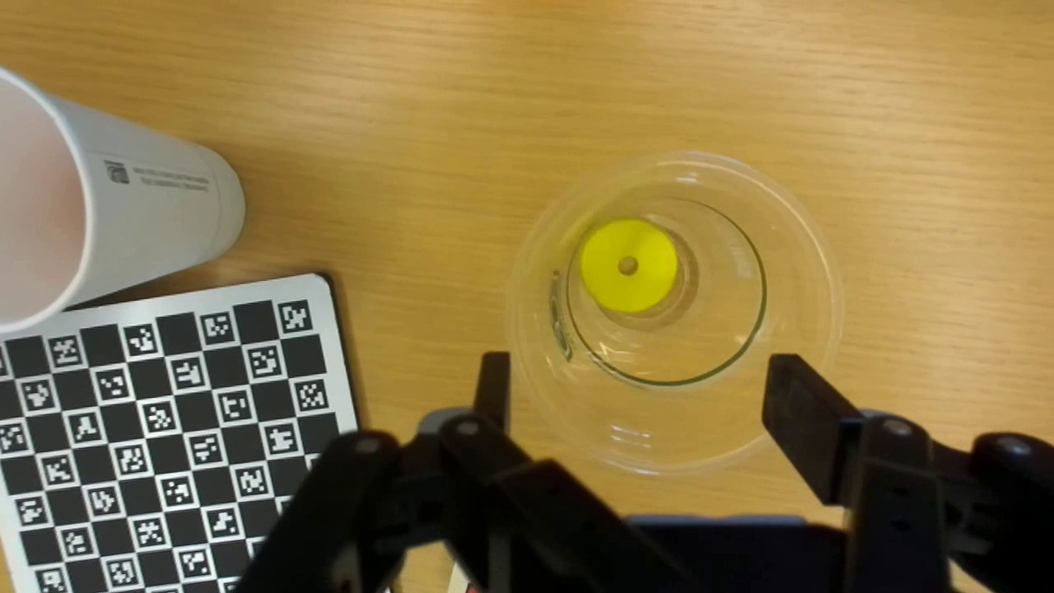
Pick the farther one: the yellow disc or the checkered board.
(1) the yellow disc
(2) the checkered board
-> 2
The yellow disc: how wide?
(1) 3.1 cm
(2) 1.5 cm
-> 1
